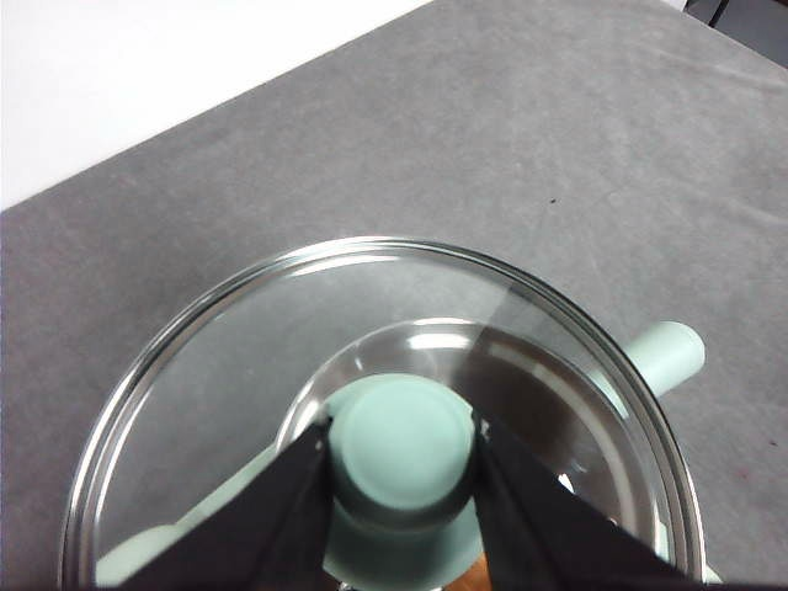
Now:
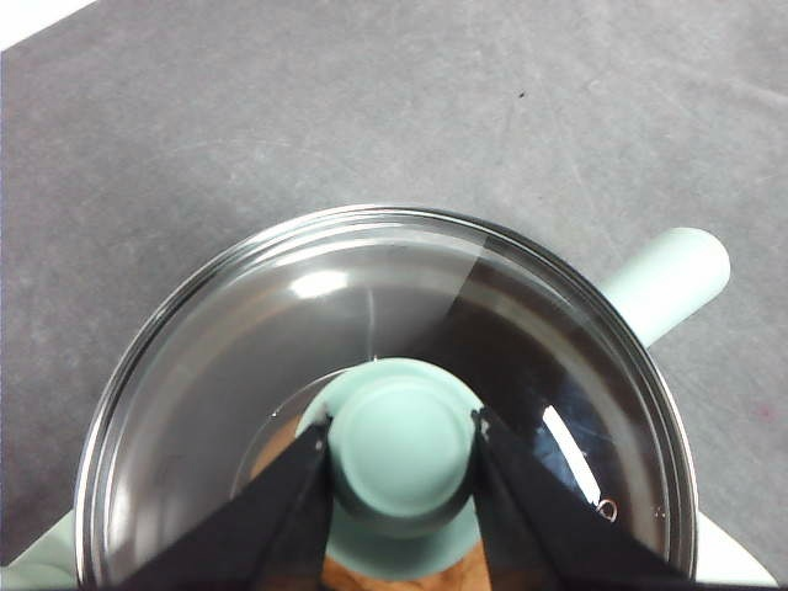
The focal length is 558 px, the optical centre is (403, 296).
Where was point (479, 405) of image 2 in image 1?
moved
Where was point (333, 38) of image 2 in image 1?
[404, 147]
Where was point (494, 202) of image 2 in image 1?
hidden
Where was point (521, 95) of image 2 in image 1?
[552, 201]
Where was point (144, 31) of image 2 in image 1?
[257, 132]
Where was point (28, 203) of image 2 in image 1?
[164, 260]
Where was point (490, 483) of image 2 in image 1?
on the gripper
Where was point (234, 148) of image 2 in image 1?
[323, 228]
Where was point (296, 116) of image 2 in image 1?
[372, 206]
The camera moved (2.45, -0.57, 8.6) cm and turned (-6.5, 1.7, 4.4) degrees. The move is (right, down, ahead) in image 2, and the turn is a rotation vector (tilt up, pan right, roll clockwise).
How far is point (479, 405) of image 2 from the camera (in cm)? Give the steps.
Match in image 1: it moved, so can't triangulate
Estimated depth ≈ 12.3 cm
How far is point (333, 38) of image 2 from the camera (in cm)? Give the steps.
Match in image 1: (404, 147)
Lens distortion: small
Corrected for the turn = (404, 147) rotated by (6.5, -1.7, -4.4) degrees = (373, 78)
Shift in x = 373 − 333 = 40 px
Pixels from centre = 373 − 403 = -30 px
Depth = (focal length × move right − pixels from centre × move ahead) / shift = (558 × 2.45 − (-30) × 8.6) / 40 = (1367.1 − (-258)) / 40 = 1625.1 / 40 = 40.6 cm
